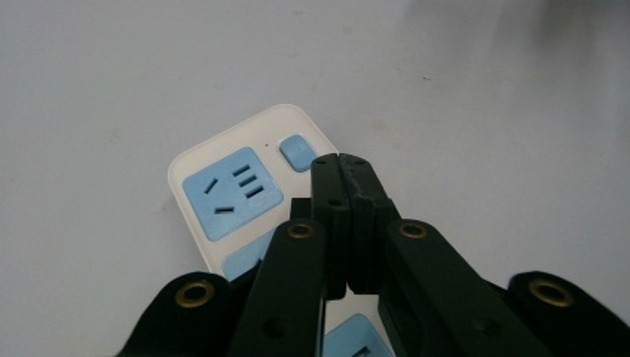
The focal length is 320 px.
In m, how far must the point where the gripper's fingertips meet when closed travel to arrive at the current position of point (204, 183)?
0.062

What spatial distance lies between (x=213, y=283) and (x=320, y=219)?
0.031 metres

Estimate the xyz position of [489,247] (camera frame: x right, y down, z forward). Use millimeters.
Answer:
(78, 31, 143)

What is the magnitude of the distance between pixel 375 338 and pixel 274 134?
0.092 metres

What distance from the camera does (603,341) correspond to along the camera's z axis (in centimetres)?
5.2

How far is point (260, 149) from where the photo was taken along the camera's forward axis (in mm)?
144

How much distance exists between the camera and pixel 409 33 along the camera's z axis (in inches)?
8.60

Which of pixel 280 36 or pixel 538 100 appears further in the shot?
pixel 280 36

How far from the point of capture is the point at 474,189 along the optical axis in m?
0.158

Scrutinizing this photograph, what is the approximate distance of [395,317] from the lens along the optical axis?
73 millimetres

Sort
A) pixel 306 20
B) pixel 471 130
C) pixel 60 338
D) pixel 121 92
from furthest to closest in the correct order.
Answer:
pixel 306 20 > pixel 121 92 > pixel 471 130 > pixel 60 338

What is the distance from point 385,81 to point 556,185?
10.6 centimetres

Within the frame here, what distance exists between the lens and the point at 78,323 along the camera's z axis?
0.465 feet

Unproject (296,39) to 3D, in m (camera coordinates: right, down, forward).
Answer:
(-0.013, -0.095, 0.220)

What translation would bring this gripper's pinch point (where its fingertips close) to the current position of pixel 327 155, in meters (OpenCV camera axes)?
(-0.005, -0.017, 0.018)

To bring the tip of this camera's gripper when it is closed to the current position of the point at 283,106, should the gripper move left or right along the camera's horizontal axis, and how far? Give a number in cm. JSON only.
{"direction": "left", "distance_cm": 2.5}

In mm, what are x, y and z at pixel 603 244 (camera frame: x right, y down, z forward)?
(128, 29, 142)

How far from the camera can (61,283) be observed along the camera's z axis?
0.496ft

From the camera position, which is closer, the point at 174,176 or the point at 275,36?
the point at 174,176

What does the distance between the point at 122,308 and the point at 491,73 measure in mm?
236

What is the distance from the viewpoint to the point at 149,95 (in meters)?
0.206

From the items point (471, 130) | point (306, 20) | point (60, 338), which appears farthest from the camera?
point (306, 20)

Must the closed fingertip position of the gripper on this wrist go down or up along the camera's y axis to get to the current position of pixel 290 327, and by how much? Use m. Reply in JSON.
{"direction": "down", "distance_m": 0.016}

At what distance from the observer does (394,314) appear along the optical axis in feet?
0.242

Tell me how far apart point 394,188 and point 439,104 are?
0.206 feet

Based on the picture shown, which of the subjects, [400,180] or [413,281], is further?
[400,180]
